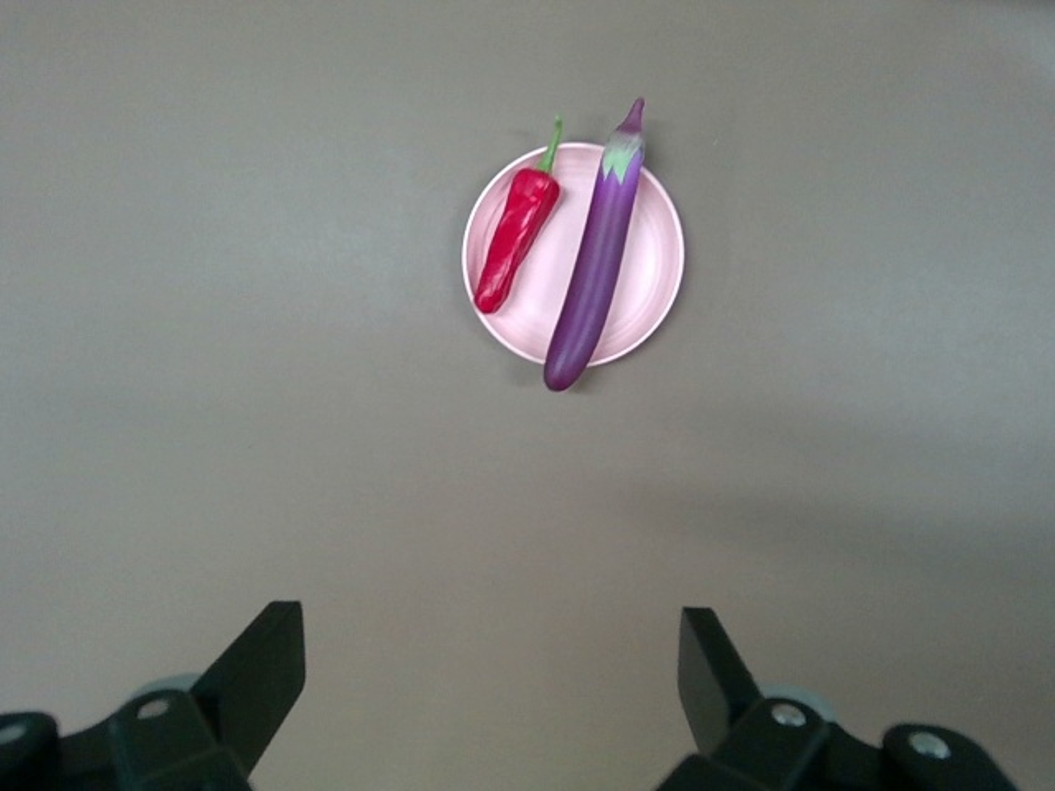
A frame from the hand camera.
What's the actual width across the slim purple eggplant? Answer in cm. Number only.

3.5

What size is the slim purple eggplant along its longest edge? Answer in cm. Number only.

25.5

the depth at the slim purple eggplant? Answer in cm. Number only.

55.0

